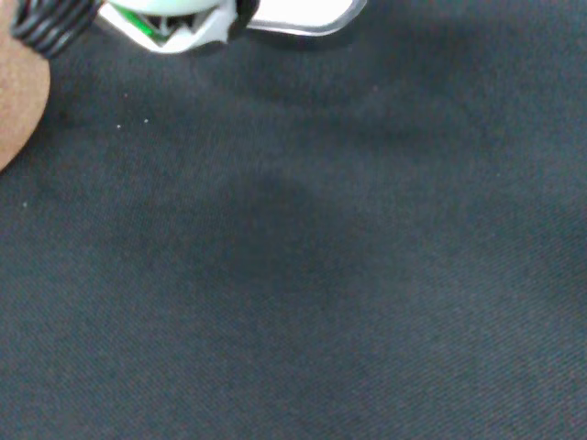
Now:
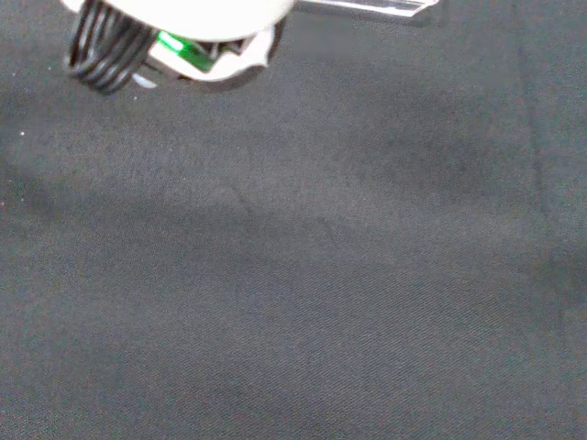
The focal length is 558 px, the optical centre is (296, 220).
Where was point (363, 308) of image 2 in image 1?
out of view
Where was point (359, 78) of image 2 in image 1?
out of view
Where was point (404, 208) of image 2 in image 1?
out of view
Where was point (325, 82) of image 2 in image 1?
out of view
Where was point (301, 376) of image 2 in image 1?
out of view
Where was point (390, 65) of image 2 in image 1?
out of view
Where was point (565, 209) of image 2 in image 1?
out of view
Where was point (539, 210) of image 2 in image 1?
out of view
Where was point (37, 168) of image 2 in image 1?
[167, 78]
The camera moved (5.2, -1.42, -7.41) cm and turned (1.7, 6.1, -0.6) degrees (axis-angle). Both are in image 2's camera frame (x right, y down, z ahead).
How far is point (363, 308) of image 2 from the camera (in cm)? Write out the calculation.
In image 1: out of view, so can't triangulate
Depth by eye: about 20.7 cm
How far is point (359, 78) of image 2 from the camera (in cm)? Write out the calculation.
In image 1: out of view, so can't triangulate
Depth by eye: about 26.6 cm
